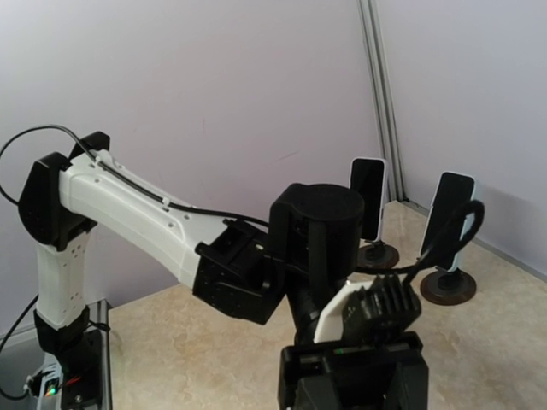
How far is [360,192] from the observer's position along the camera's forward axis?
780 mm

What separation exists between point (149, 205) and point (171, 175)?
1.588 ft

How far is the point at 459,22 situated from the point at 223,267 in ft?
1.976

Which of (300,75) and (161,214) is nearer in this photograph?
(161,214)

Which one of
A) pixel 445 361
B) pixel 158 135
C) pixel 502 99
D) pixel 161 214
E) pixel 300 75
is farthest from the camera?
pixel 300 75

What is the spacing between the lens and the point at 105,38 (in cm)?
75.1

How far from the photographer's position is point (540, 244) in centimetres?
66.6

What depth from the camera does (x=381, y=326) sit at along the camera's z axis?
23.4cm

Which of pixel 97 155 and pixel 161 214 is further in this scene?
pixel 97 155

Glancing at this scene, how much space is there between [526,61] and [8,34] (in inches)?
34.18

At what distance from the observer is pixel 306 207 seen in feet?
1.058

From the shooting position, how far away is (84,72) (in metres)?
0.757

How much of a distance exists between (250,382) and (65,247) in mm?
322

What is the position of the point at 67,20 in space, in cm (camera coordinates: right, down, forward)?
(-36.8, -33.6, 71.6)

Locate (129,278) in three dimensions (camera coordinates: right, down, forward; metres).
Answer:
(-0.305, 0.159, 0.922)

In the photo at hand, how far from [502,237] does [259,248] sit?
0.572m

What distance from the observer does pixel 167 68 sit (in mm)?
808

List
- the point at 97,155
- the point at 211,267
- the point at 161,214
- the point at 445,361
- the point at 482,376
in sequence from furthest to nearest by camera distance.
the point at 445,361 → the point at 482,376 → the point at 97,155 → the point at 161,214 → the point at 211,267

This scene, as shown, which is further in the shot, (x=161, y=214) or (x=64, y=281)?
(x=64, y=281)

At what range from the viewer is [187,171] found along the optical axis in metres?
0.888

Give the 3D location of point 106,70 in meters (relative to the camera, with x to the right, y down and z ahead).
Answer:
(-0.305, -0.253, 0.770)

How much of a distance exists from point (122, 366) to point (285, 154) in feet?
1.781

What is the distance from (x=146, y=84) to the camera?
2.638 ft
